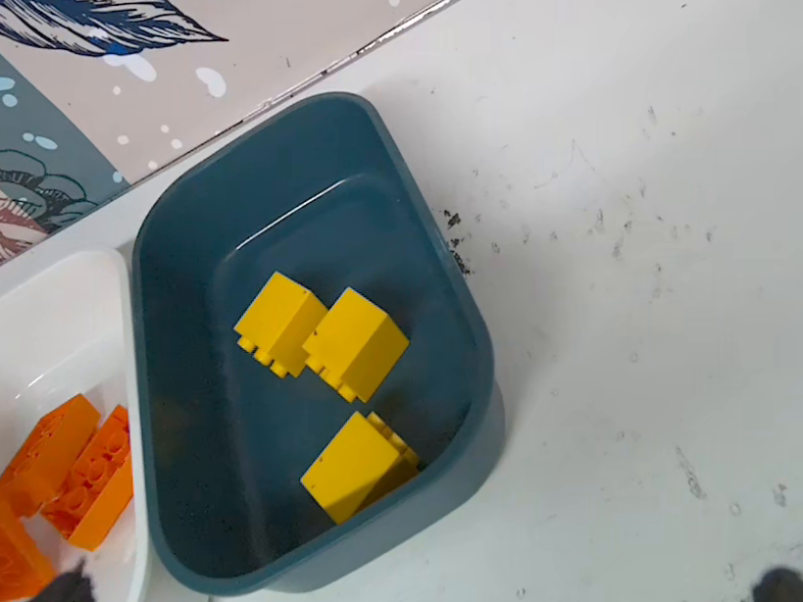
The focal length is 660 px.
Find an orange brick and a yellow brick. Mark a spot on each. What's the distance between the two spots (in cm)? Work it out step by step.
Orange brick: pixel (32, 476), depth ≈ 34.5 cm
Yellow brick: pixel (281, 318), depth ≈ 35.9 cm
Offset in the image plane ≈ 14.8 cm
Depth offset = 35.9 − 34.5 = 1.4 cm
Total distance = √(offset in the image plane² + depth offset²) = √(14.8² + 1.4²) = 14.9 cm
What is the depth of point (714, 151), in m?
0.356
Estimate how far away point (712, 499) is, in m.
0.268
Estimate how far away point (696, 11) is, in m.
0.416
